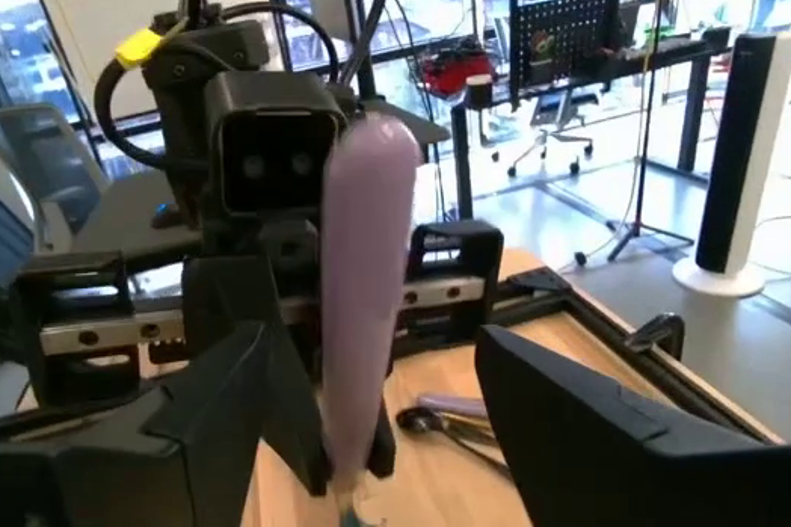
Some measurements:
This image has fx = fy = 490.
How much is the width of the long purple-sheen utensil located at (375, 160)? I need it in centimeters. Number only.
1.5
